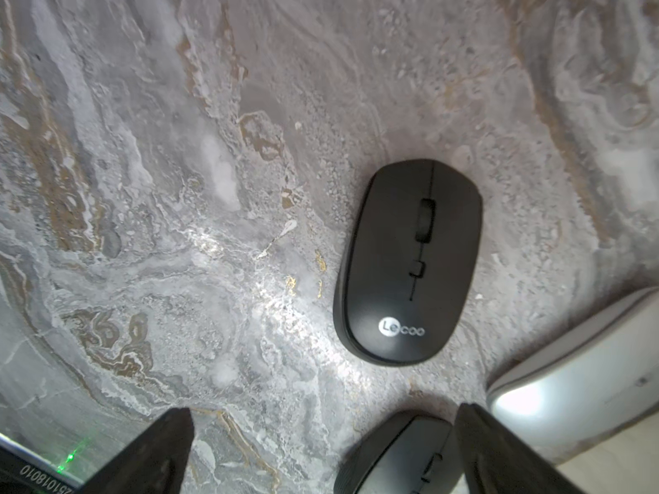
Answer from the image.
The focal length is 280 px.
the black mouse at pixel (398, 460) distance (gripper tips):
104 millimetres
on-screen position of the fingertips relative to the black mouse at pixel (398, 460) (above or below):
above
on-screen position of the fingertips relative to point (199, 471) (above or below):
above
